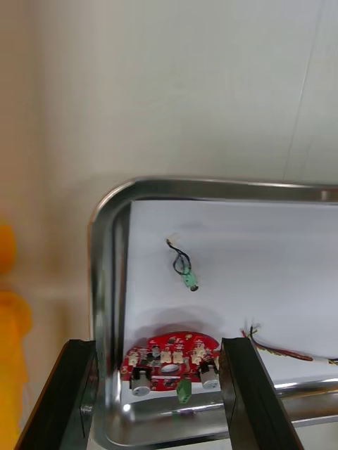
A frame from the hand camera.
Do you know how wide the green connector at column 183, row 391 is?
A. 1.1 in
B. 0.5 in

B. 0.5 in

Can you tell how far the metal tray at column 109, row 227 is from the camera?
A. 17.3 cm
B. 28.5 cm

A. 17.3 cm

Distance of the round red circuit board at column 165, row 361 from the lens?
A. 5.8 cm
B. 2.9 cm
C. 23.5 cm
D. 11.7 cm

C. 23.5 cm

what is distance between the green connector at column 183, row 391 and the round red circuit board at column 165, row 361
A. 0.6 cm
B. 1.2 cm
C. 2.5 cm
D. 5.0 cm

D. 5.0 cm

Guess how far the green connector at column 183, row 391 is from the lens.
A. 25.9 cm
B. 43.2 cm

A. 25.9 cm

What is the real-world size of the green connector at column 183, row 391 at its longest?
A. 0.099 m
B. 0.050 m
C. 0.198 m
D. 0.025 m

D. 0.025 m

